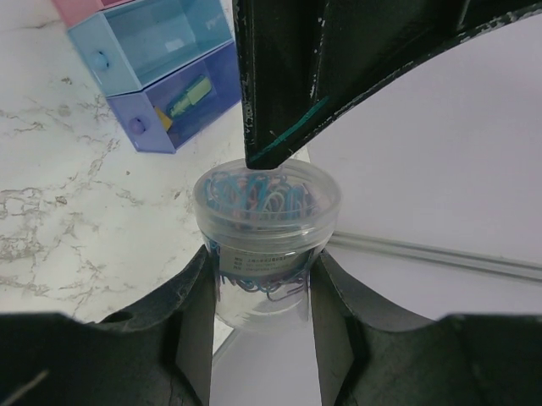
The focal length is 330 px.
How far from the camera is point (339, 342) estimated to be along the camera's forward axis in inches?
2.81

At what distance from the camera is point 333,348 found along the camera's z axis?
7.8 centimetres

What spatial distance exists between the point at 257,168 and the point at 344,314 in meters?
0.078

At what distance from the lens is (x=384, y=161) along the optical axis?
645 millimetres

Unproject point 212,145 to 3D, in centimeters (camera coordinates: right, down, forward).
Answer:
(-8.9, -9.2, 51.7)

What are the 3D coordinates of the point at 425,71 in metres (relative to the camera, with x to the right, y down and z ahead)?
(0.245, -0.208, 0.516)

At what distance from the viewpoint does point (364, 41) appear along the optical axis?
0.100 m

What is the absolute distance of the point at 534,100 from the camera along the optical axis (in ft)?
1.503

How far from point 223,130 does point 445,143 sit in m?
0.373

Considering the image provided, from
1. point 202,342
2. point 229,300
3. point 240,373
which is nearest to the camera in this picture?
point 202,342

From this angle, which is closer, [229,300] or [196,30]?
[229,300]

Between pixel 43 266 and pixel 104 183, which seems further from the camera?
pixel 104 183

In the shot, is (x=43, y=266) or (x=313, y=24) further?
(x=43, y=266)

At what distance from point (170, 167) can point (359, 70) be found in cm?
39.2

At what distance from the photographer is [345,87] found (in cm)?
11.2

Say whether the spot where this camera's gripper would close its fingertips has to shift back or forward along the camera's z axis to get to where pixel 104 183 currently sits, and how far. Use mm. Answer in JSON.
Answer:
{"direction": "forward", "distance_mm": 242}

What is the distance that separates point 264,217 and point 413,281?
63.8cm

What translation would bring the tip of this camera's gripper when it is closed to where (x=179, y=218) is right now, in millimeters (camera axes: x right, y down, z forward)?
(-129, 1, 333)

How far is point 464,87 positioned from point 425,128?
3.46 inches

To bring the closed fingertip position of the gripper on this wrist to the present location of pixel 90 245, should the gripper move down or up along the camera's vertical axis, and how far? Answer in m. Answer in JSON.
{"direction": "down", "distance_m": 0.029}

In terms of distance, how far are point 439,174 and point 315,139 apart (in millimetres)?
254

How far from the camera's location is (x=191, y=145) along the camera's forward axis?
487 mm

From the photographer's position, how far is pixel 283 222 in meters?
0.109

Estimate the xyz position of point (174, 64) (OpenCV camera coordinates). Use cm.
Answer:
(-11.5, -16.8, 39.9)

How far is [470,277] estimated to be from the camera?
2.049ft

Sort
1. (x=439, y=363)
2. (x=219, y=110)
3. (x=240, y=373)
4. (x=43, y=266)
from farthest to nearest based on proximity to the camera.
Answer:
1. (x=240, y=373)
2. (x=219, y=110)
3. (x=43, y=266)
4. (x=439, y=363)

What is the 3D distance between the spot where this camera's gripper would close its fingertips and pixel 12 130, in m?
0.312
